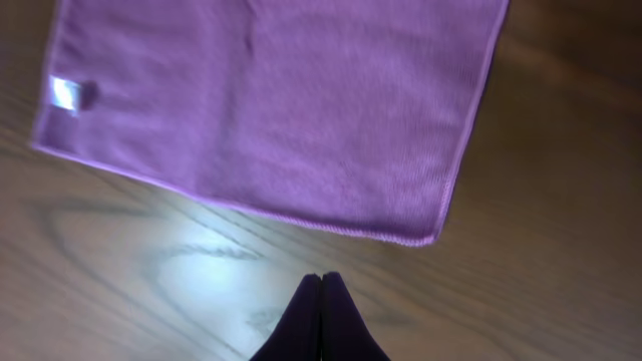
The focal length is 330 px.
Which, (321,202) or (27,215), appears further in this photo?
(27,215)

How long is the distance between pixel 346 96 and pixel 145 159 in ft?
0.50

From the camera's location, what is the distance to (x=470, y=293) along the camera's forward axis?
0.724 feet

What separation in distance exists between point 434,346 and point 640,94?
8.21 inches

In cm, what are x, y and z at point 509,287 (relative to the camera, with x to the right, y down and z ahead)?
(12.9, 7.3, 21.8)

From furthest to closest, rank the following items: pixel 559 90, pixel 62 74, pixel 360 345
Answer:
pixel 62 74
pixel 559 90
pixel 360 345

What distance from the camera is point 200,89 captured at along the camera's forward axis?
0.23m

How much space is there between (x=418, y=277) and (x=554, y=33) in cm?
18.0

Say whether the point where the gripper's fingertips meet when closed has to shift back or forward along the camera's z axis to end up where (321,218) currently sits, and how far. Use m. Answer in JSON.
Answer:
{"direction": "forward", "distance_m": 0.133}

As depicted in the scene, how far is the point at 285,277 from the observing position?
0.23m

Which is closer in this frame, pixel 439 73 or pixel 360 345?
pixel 360 345

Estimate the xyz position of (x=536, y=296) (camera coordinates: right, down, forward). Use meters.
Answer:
(0.146, 0.079, 0.216)

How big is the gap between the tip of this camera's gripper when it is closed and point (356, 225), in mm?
132

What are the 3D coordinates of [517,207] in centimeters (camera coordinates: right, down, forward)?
(13.2, 1.9, 21.3)

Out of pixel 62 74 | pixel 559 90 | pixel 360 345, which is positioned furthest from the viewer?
pixel 62 74

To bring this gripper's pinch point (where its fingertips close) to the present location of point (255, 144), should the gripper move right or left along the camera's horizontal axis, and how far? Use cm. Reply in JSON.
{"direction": "left", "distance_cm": 4.4}

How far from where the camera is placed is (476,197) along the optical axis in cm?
21.6

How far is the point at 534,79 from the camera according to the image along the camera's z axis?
0.21m

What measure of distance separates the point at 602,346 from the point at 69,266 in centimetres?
38.8

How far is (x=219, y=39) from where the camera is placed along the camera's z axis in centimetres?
22.7

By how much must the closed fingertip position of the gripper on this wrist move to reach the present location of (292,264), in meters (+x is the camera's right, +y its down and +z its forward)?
(-0.018, 0.026, 0.138)

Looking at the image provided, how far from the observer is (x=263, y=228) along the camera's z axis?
0.767 ft

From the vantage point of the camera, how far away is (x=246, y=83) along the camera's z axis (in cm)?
22.7

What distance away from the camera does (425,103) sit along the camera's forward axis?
215 millimetres

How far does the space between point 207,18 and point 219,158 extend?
0.10 m

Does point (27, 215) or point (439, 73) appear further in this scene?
point (27, 215)

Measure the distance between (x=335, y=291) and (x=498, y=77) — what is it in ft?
0.64
